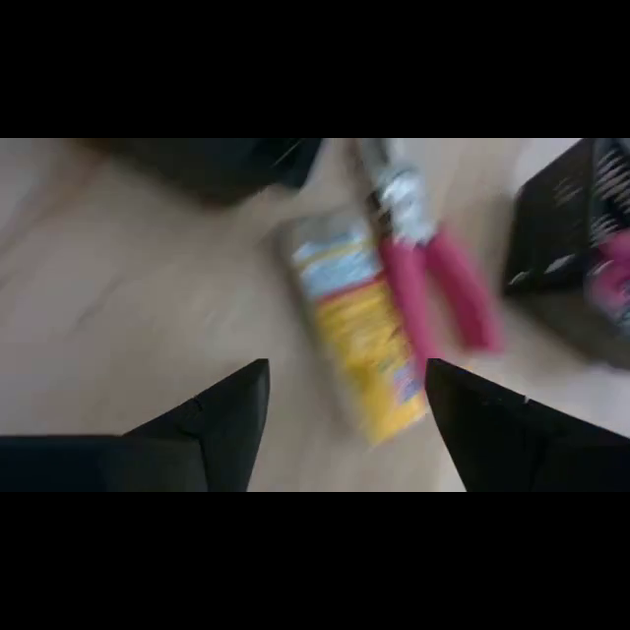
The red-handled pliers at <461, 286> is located 4in from the end effector's fingertips.
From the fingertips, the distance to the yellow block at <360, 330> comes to 1in.
